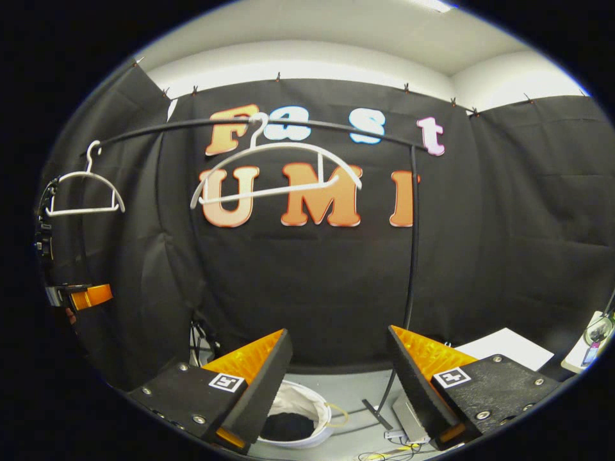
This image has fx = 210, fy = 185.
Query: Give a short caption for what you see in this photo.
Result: Gripper facing a clothes rack
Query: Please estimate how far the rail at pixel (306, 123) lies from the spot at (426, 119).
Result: 98.1 cm
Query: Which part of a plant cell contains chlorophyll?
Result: The chloroplast
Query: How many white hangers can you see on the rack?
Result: You can see two white hangers.
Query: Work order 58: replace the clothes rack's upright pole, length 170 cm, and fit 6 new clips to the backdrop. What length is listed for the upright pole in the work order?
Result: The upright pole is listed as 170 cm long.
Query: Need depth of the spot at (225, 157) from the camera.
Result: 95.0 cm
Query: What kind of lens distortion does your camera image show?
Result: Fisheye, with dark corners
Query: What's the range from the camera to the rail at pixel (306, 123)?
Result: 39.4 cm
